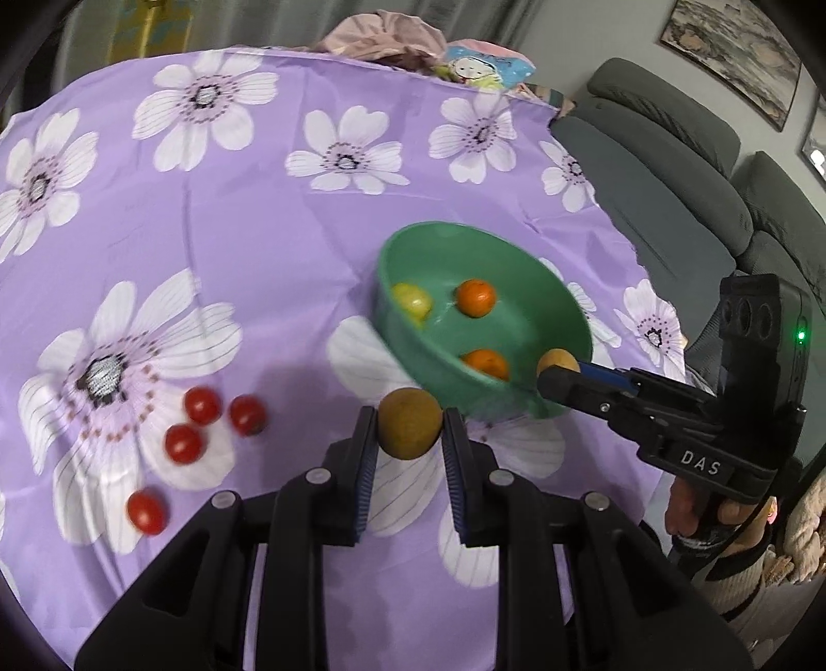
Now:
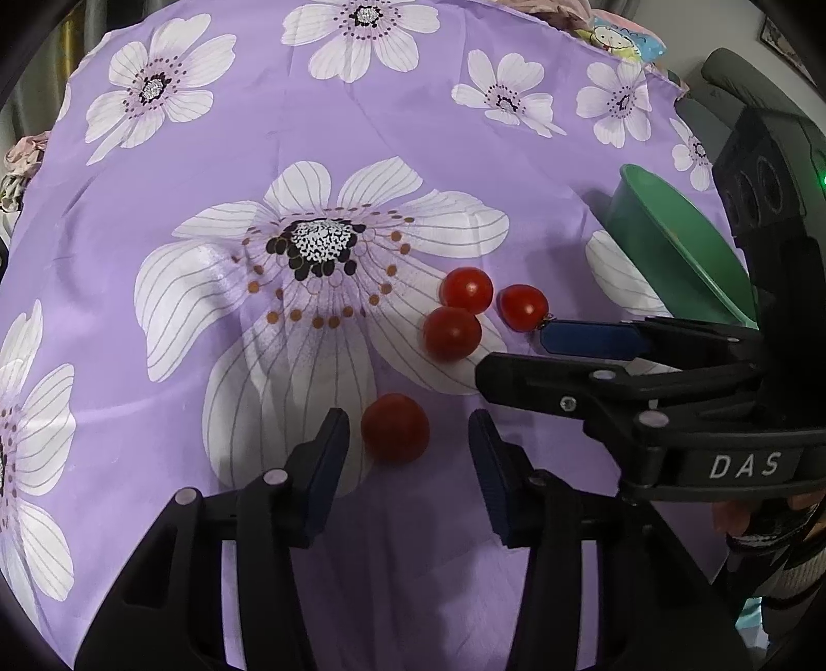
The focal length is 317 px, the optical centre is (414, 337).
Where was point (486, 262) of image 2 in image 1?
[223, 376]
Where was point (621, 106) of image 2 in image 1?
[479, 139]
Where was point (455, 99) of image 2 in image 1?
[288, 169]
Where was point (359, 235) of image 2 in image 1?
[124, 372]
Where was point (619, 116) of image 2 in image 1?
[478, 150]
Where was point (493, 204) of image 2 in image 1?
[243, 312]
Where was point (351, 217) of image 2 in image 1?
[127, 351]
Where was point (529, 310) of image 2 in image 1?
[244, 420]
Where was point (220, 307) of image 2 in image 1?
[56, 431]
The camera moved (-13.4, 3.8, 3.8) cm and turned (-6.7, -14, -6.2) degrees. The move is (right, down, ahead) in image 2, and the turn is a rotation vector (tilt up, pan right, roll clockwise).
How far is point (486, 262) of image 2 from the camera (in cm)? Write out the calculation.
Same point in image 1: (223, 376)
Lens distortion: too large to triangulate
Estimated depth: about 19.3 cm
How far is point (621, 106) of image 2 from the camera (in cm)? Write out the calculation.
Same point in image 1: (479, 139)
Lens distortion: too large to triangulate
Estimated depth: about 44.7 cm
